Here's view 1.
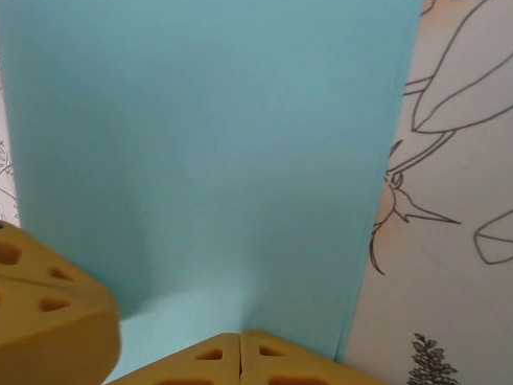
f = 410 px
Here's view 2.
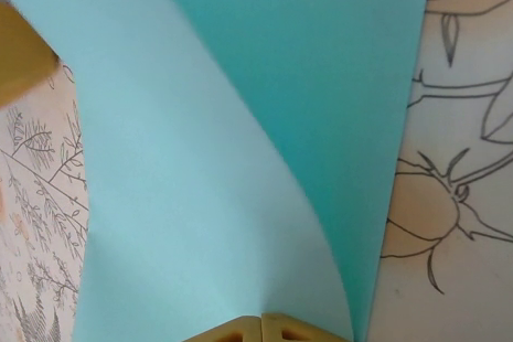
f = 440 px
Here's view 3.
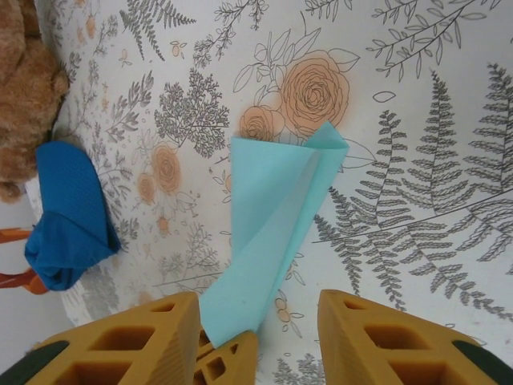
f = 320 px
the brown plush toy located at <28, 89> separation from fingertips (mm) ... 365
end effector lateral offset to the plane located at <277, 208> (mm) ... right: 10
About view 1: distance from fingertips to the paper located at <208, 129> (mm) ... 50
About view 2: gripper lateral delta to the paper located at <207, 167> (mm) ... left: 12
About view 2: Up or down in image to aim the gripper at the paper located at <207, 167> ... up
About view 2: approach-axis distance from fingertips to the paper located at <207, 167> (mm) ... 10
